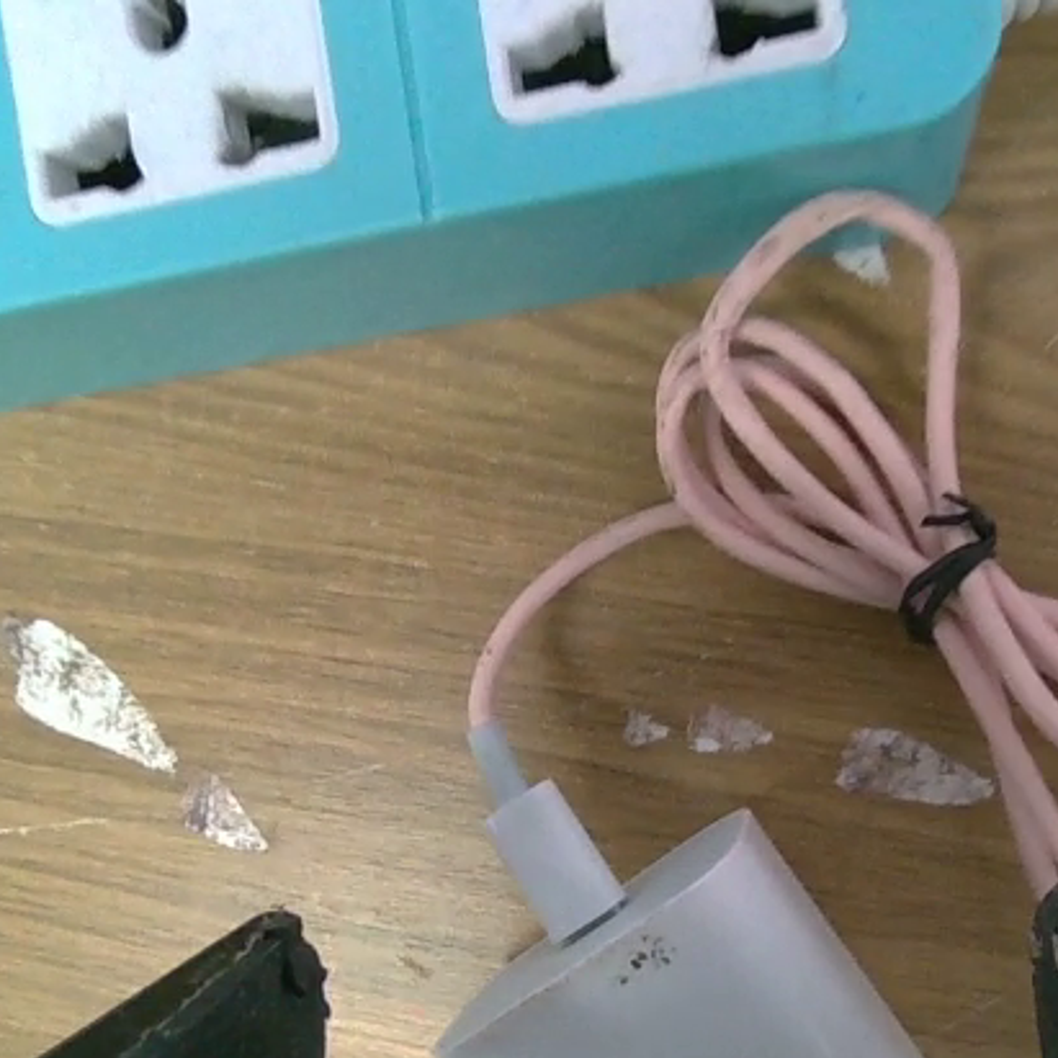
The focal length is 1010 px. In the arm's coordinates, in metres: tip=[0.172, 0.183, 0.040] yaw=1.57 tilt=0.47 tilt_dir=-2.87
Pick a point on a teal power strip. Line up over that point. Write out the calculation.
Teal power strip: at (109, 194)
Going straight down, the gripper lands at: (685, 957)
Error right in the picture ~ -0.057 m
Error up in the picture ~ 0.077 m
Picture right, in the arm's axes = (cos(yaw), sin(yaw)) = (cos(1.57), sin(1.57)) = (0.001, 1.000)
Picture up, in the arm's axes = (-sin(yaw), cos(yaw)) = (-1.000, 0.001)
Move = error right * picture right + error up * picture up = -0.057 * (0.001, 1.000) + 0.077 * (-1.000, 0.001) = (-0.077, -0.057) m
Target = tip + move = (0.172, 0.183) + (-0.077, -0.057) = (0.095, 0.126) m
Length of the move = sqrt((-0.077)**2 + (-0.057)**2) = 0.096 m
Lined up before the move (within 0.02 m)? 0.096 >= 0.02, so no
